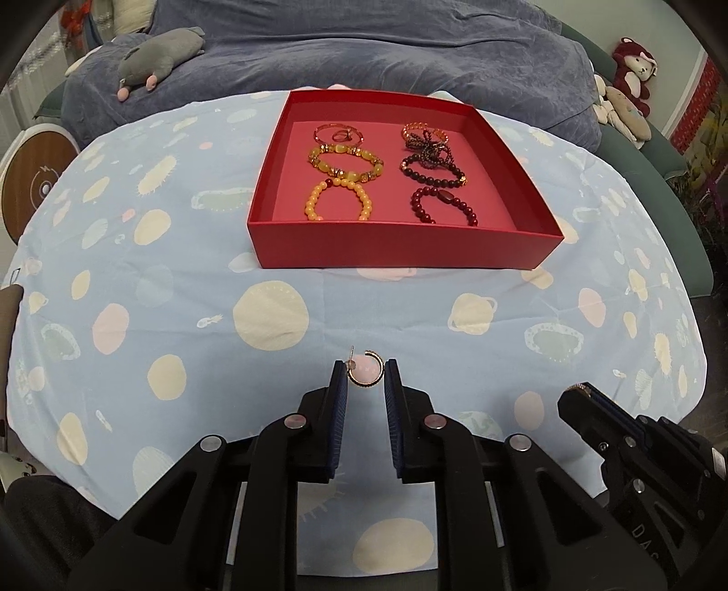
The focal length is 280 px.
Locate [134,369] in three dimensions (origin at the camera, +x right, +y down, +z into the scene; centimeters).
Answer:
(-17.0, 5.5, 15.1)

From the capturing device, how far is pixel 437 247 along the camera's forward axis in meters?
0.190

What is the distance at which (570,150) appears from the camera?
1.333 feet

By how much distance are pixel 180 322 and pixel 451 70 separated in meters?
1.023

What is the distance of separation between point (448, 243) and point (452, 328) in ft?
0.197

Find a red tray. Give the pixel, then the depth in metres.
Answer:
[401,250], 0.190 metres

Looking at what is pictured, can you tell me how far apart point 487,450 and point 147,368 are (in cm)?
21.2

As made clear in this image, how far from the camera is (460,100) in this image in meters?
0.714

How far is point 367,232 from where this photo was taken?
0.172 meters

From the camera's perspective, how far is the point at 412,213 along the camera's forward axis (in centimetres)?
24.3

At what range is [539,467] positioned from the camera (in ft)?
0.173

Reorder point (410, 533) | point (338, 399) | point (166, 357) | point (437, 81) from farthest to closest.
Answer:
1. point (437, 81)
2. point (166, 357)
3. point (410, 533)
4. point (338, 399)

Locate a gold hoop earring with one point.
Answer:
(366, 372)

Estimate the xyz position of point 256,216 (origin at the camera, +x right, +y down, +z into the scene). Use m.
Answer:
(-0.072, -0.053, 0.172)

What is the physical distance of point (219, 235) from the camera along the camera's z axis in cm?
21.1

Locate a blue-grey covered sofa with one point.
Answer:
(364,50)

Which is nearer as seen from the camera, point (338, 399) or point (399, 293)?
point (338, 399)

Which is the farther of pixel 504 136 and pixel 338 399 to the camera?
pixel 504 136

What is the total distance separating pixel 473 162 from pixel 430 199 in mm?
111

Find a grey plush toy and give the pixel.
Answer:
[155, 55]

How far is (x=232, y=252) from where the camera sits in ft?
0.669
